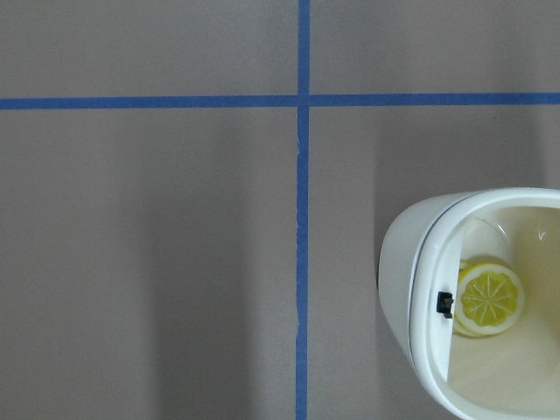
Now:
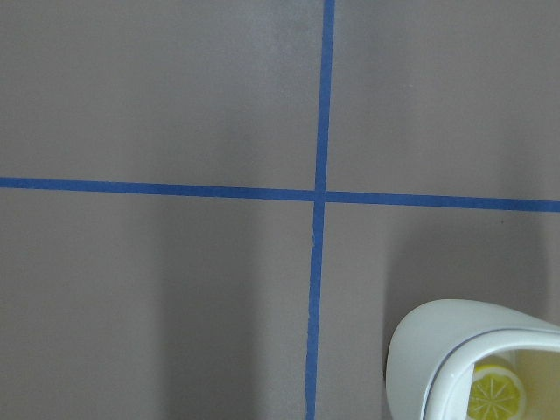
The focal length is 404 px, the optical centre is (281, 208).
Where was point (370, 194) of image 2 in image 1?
[356, 96]
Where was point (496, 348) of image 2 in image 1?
[482, 205]
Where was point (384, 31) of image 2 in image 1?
out of view
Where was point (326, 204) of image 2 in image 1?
[311, 108]
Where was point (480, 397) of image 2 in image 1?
[477, 297]
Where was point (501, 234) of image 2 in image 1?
[494, 131]
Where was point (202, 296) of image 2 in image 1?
[186, 211]
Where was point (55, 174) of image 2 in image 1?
[27, 93]
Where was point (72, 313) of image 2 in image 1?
[54, 236]
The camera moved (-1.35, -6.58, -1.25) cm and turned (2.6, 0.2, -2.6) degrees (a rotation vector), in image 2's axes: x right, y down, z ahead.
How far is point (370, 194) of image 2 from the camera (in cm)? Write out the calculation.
Same point in image 1: (356, 96)
Lens distortion: small
With the camera's turn undone = (356, 96) rotated by (-2.6, -0.2, 2.6) degrees = (358, 119)
Parallax in y = 119 − 194 = -75 px
Pixels from centre = 119 − 208 = -89 px
Depth = (focal length × move down − pixels from centre × move ahead) ÷ parallax = (404 × (-6.58) − (-89) × (-1.25)) ÷ (-75) = (-2658.32 − 111.25) ÷ (-75) = -2769.57 ÷ (-75) = 36.9 cm
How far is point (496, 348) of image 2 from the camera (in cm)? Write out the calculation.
Same point in image 1: (482, 205)
Lens distortion: small
With the camera's turn undone = (482, 205) rotated by (-2.6, -0.2, 2.6) degrees = (480, 232)
Parallax in y = 232 − 348 = -116 px
Pixels from centre = 232 − 208 = 24 px
Depth = (focal length × move down − pixels from centre × move ahead) ÷ parallax = (404 × (-6.58) − 24 × (-1.25)) ÷ (-116) = (-2658.32 − (-30)) ÷ (-116) = -2628.32 ÷ (-116) = 22.7 cm
